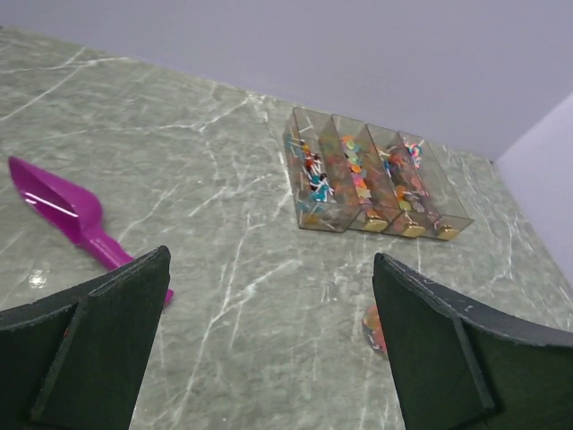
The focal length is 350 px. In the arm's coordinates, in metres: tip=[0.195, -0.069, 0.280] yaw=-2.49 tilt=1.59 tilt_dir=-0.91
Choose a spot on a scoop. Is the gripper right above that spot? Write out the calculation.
Scoop: pixel (70, 206)
Spot straight below the gripper: (170, 399)
Error right in the image ≈ -0.145 m
Error up in the image ≈ 0.155 m
Image right, in the arm's axes = (cos(yaw), sin(yaw)) = (cos(-2.49), sin(-2.49)) = (-0.795, -0.606)
Image up, in the arm's axes = (-sin(yaw), cos(yaw)) = (0.606, -0.795)
Move = error right * image right + error up * image up = -0.145 * (-0.795, -0.606) + 0.155 * (0.606, -0.795) = (0.209, -0.035) m
New position = tip + move = (0.195, -0.069) + (0.209, -0.035) = (0.404, -0.104) m
Distance to move = sqrt(0.209^2 + (-0.035)^2) = 0.212 m
Lined up (within 0.02 m)? 0.212 >= 0.02, so no
